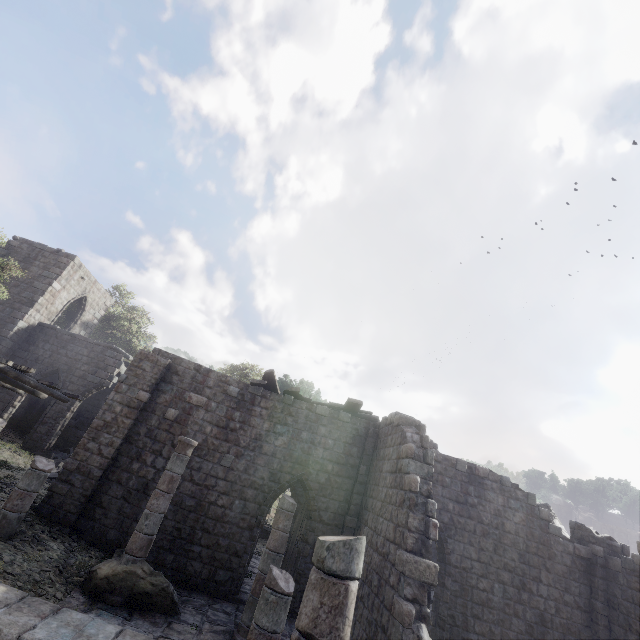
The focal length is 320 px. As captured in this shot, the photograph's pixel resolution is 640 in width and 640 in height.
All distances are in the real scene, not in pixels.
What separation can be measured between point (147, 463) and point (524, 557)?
14669mm

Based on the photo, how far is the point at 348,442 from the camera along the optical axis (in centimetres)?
1317

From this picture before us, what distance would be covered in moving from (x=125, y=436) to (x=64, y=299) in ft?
48.3

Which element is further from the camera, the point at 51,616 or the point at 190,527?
the point at 190,527

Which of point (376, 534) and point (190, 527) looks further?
point (190, 527)

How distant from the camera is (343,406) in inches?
555

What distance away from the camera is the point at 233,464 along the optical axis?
1220 cm

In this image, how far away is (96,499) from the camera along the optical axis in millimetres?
11117

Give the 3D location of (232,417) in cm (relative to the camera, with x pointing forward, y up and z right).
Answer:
(1292, -394, -353)

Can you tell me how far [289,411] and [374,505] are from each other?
4.80m

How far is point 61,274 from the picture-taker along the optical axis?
66.6ft

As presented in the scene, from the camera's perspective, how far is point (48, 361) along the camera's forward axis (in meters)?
19.0

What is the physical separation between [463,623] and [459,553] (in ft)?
6.62

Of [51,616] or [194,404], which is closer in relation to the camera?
[51,616]

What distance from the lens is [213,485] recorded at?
11.8 m

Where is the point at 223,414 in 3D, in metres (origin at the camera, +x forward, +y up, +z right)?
(12.91, -3.81, -3.89)

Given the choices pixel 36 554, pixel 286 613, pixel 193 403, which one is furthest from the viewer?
pixel 193 403

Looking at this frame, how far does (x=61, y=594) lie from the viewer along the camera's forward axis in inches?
286

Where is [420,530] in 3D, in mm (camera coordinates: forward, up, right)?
(7648, -5031, 2402)

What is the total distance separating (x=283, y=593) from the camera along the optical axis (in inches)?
222

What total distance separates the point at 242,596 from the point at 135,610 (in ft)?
13.2

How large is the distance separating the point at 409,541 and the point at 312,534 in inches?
209

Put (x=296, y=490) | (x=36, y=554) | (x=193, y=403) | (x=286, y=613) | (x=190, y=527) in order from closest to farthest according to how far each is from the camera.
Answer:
(x=286, y=613), (x=36, y=554), (x=190, y=527), (x=193, y=403), (x=296, y=490)
